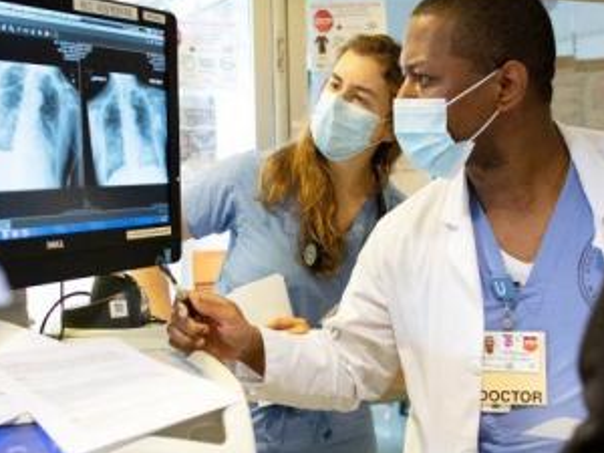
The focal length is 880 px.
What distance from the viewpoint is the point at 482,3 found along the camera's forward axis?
1.62 m

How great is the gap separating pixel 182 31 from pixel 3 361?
1841mm

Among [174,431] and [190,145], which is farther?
[190,145]

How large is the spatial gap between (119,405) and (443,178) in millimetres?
935

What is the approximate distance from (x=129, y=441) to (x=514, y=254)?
2.81 ft

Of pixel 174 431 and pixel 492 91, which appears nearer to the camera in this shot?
pixel 174 431

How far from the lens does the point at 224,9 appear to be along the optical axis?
9.23 ft

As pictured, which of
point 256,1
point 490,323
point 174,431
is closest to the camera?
point 174,431

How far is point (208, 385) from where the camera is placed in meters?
0.97

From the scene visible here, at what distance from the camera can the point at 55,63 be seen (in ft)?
3.88

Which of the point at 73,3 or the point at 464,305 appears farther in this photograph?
the point at 464,305

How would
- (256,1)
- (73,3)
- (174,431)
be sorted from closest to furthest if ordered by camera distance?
1. (174,431)
2. (73,3)
3. (256,1)

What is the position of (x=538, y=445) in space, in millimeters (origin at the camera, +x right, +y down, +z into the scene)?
(364, 338, 1333)

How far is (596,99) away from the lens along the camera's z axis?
3.54 metres

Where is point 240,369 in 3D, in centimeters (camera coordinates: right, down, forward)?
(-11, 25, 151)

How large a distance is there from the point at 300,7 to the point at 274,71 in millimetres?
221

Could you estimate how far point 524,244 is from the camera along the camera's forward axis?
4.88 ft

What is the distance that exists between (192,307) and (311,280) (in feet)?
2.05

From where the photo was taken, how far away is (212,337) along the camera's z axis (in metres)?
1.39

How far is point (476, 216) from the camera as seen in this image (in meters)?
1.54

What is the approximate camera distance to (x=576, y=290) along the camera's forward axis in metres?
1.39

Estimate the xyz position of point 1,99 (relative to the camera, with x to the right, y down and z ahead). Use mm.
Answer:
(-376, -157, 1110)

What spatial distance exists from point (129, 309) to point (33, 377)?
50 cm
